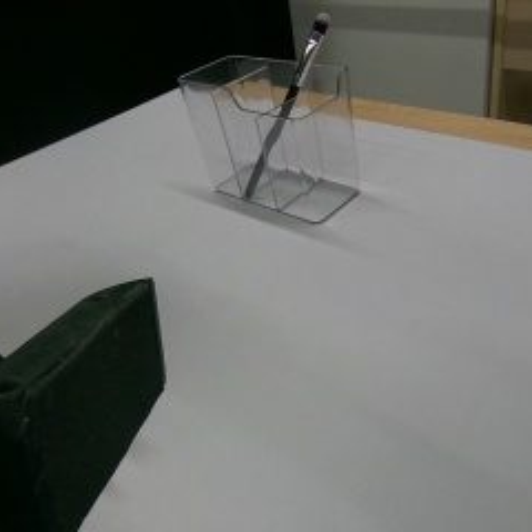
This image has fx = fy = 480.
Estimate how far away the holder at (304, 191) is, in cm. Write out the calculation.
True span ~ 12.4 cm
Edges: (261, 59), (278, 211)
Span in pixels = sqrt((278 - 261)**2 + (211 - 59)**2) = 153 px
Distance = focal length * true span / span in pixels = 480 * 12.4 / 153 = 38.9 cm
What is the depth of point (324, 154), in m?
0.347
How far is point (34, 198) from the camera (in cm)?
46.8
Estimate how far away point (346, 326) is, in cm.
28.4
